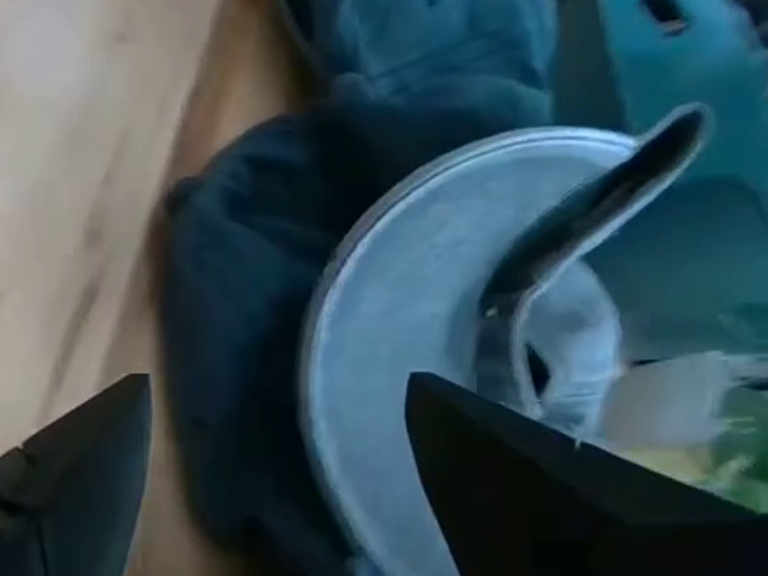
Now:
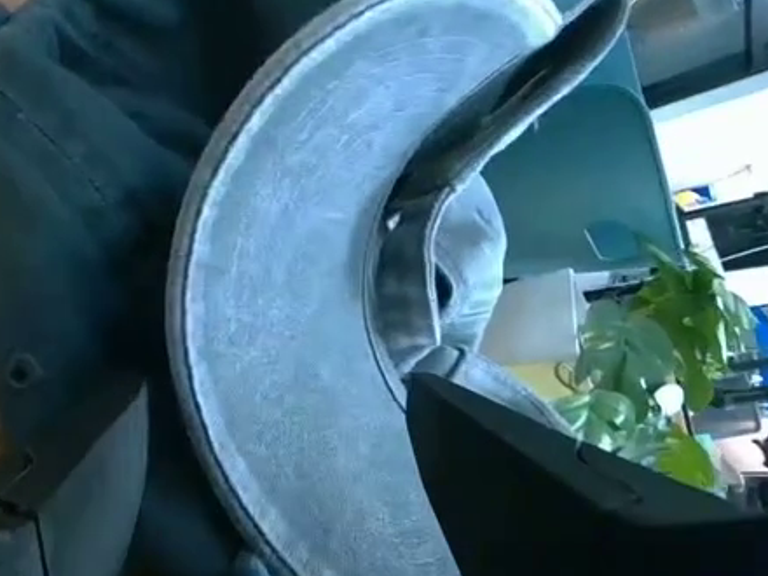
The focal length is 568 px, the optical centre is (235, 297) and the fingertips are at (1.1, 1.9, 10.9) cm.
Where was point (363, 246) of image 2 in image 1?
[461, 333]
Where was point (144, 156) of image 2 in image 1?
[287, 273]
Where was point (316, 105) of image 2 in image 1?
[406, 236]
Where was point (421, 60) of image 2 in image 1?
[493, 195]
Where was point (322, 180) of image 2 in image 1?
[419, 284]
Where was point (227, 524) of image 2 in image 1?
[341, 539]
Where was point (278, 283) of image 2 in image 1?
[386, 361]
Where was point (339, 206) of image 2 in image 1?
[436, 302]
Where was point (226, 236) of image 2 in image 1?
[341, 328]
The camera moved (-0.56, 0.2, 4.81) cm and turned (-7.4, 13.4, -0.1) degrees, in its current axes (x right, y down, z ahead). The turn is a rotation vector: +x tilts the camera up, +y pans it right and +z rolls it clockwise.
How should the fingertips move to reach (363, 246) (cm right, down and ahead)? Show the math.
Same point in image 1: (461, 333)
Lens distortion: small
Corrected for the turn = (461, 333) rotated by (7.4, -13.4, 0.1) degrees = (318, 260)
Shift in x = 318 − 363 = -45 px
Pixels from centre = 318 − 235 = 83 px
Depth = (focal length × move right − pixels from centre × move ahead) / shift = (568 × (-0.56) − 83 × 4.81) / (-45) = (-318.08 − 399.23) / (-45) = -717.31 / (-45) = 15.9 cm
Right of the camera = (x − centre x) × depth / focal length = (363 − 235) × 15.9 / 568 = 3.6 cm
Down from the camera = (y − centre y) × depth / focal length = (246 − 297) × 15.9 / 568 = -1.4 cm
From the fingertips = (right, down, depth) − fingertips = (3.6, -1.4, 15.9) − (1.1, 1.9, 10.9) = (2.5, -3.3, 5.0) cm
Would closing now pinch that exact spot? no
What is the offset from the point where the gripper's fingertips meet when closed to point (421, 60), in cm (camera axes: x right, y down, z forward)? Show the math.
Same point in image 1: (493, 195)
Lens distortion: small
Corrected for the turn = (493, 195) rotated by (7.4, -13.4, 0.1) degrees = (351, 128)
Shift in x = 351 − 421 = -70 px
Pixels from centre = 351 − 235 = 116 px
Depth = (focal length × move right − pixels from centre × move ahead) / shift = (568 × (-0.56) − 116 × 4.81) / (-70) = (-318.08 − 557.96) / (-70) = -876.04 / (-70) = 12.5 cm
Right of the camera = (x − centre x) × depth / focal length = (421 − 235) × 12.5 / 568 = 4.1 cm
Down from the camera = (y − centre y) × depth / focal length = (60 − 297) × 12.5 / 568 = -5.2 cm
From the fingertips = (right, down, depth) − fingertips = (4.1, -5.2, 12.5) − (1.1, 1.9, 10.9) = (3.0, -7.1, 1.6) cm
Would closing now pinch that exact spot? no
